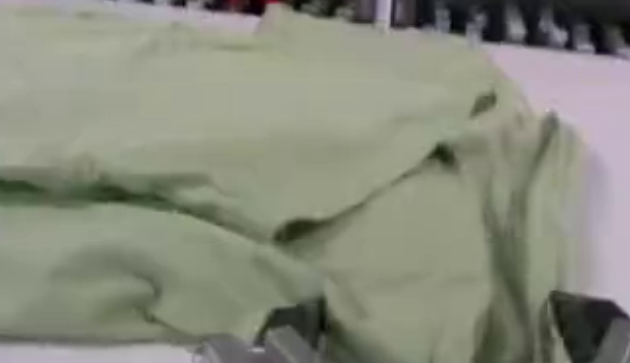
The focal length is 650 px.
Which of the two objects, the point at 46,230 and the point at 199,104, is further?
the point at 199,104

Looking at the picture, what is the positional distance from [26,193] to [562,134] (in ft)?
0.895

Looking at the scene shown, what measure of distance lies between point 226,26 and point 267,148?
0.262 m

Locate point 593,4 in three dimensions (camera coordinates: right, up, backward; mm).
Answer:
(612, 390, -1348)

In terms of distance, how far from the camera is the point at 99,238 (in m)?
0.281

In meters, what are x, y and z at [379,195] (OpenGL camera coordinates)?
(0.032, -0.007, -0.315)

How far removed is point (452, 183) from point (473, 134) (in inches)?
1.65

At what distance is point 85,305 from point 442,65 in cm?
30.8

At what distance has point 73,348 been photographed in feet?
0.799

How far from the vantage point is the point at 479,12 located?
1.368 m

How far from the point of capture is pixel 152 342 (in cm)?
24.6

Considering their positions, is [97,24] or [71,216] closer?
[71,216]

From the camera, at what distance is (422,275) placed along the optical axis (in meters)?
0.253

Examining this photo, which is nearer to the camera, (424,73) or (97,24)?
(424,73)

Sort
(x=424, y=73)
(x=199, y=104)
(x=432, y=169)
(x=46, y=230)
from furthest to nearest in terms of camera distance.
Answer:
1. (x=424, y=73)
2. (x=199, y=104)
3. (x=432, y=169)
4. (x=46, y=230)

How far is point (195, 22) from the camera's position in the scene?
0.577 metres

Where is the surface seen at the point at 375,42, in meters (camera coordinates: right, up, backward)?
(0.050, 0.112, -0.522)

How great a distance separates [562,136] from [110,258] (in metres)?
0.233

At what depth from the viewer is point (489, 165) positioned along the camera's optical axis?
0.336m

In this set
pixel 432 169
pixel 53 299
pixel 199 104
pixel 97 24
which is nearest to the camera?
pixel 53 299

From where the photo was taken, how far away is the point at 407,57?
0.489 meters

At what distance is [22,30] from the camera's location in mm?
520

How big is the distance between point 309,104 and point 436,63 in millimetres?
141
